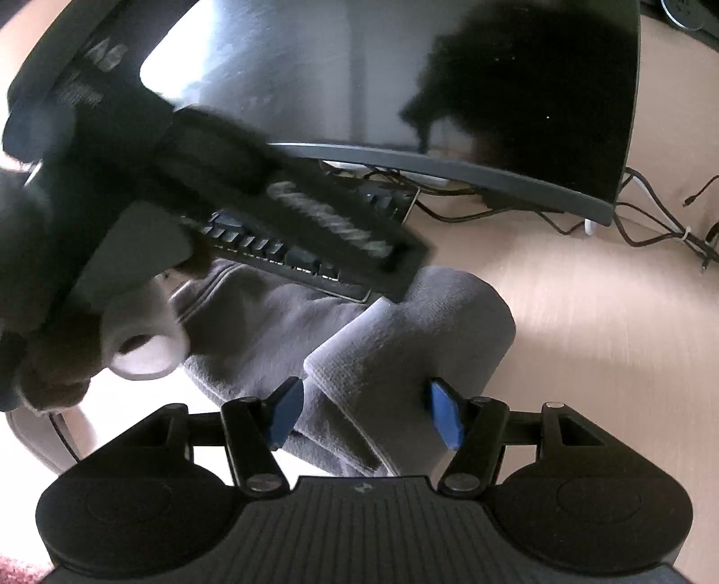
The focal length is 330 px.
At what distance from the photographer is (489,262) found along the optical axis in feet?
1.00

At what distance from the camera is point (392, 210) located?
0.30m

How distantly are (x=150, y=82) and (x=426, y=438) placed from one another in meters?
0.58

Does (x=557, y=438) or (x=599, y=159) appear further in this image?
(x=599, y=159)

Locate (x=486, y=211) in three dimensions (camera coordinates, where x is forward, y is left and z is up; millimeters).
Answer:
(359, -140, 108)

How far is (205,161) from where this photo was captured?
0.07 m

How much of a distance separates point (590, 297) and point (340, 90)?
294 millimetres

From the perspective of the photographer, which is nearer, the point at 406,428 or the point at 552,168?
the point at 406,428

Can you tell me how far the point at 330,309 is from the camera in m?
0.26

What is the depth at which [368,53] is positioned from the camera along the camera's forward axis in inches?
8.57

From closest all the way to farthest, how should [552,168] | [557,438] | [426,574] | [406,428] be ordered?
1. [426,574]
2. [557,438]
3. [406,428]
4. [552,168]

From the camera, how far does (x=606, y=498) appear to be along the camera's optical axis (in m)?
0.04

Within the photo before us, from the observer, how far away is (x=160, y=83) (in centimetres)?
34.6

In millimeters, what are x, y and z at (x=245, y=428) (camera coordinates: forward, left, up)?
(77, 30, -31)

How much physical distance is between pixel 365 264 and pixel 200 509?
0.07 meters

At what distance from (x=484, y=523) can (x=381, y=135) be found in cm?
28.5

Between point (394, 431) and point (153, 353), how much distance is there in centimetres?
9.3

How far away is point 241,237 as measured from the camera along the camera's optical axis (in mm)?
328

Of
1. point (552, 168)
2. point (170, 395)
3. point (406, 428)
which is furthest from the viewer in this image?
point (170, 395)

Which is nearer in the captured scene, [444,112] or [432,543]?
[432,543]

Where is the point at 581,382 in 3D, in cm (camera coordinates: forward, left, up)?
(20.7, -16.1, -5.7)

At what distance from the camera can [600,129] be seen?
0.529 ft

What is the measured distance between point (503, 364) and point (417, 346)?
0.403 ft
